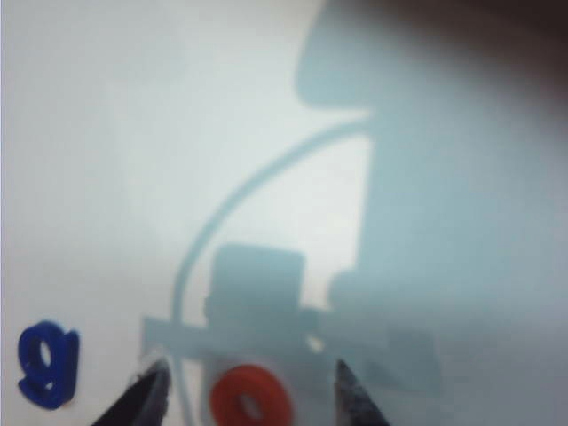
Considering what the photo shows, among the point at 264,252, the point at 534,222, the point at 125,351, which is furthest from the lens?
the point at 125,351

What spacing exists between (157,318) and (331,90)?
9.1 cm

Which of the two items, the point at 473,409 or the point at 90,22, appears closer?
the point at 473,409

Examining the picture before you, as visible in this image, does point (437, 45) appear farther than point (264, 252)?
No

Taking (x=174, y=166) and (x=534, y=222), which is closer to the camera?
(x=534, y=222)

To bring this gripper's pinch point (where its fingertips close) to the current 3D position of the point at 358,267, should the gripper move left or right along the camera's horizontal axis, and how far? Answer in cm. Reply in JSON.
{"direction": "right", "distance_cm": 2.8}

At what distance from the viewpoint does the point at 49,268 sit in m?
0.148

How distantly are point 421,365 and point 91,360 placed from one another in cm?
11.3

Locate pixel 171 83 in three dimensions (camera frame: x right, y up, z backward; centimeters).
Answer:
(-3.6, 3.9, -12.4)

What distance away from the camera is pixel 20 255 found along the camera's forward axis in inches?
5.98

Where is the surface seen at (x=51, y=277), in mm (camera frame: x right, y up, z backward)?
(-86, -24, -148)

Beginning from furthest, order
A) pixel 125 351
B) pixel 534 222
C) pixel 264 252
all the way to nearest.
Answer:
1. pixel 125 351
2. pixel 264 252
3. pixel 534 222

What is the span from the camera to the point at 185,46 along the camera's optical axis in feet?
0.397

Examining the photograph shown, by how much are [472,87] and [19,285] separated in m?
0.167

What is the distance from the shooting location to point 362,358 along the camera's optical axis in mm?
114

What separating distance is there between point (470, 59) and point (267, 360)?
3.92 inches

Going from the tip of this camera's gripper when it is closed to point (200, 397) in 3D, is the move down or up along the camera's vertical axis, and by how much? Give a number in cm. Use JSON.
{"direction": "down", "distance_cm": 2.3}

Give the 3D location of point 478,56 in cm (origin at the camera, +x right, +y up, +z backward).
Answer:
(4.5, 3.7, -9.7)

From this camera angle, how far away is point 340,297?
0.373 feet

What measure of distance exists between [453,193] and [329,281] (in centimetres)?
4.1

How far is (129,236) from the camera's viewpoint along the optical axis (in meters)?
0.135

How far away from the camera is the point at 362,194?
0.356ft

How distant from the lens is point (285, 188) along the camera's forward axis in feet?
0.379

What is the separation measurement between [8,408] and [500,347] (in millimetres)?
185

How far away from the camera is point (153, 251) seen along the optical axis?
13.2cm

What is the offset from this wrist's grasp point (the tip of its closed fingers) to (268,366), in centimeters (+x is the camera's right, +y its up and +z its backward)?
(0.3, -1.0, -2.8)

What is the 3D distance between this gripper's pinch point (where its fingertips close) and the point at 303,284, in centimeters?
3.0
